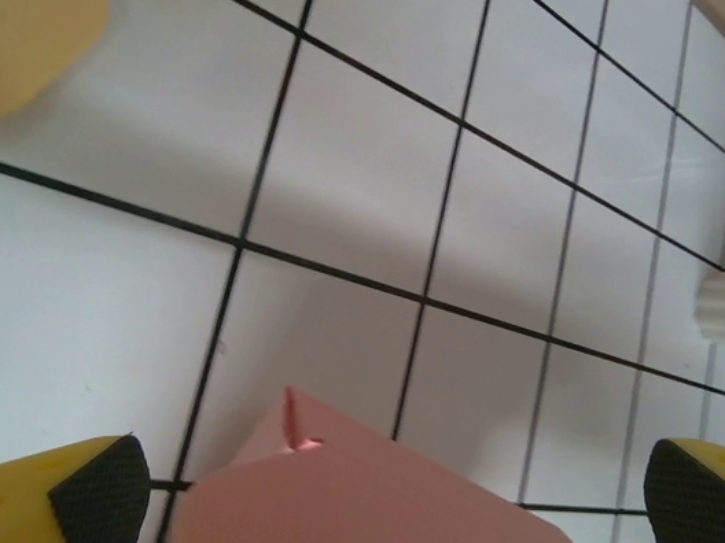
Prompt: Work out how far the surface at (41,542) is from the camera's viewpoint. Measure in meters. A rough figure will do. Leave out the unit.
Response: 0.07

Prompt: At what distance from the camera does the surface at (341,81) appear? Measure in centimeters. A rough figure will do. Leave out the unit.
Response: 26

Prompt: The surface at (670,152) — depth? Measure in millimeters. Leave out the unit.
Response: 402

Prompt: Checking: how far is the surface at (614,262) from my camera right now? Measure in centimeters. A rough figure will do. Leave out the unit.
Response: 36

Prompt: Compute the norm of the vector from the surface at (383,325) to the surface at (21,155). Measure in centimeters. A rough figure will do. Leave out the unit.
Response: 16

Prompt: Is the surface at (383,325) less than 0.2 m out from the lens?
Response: no

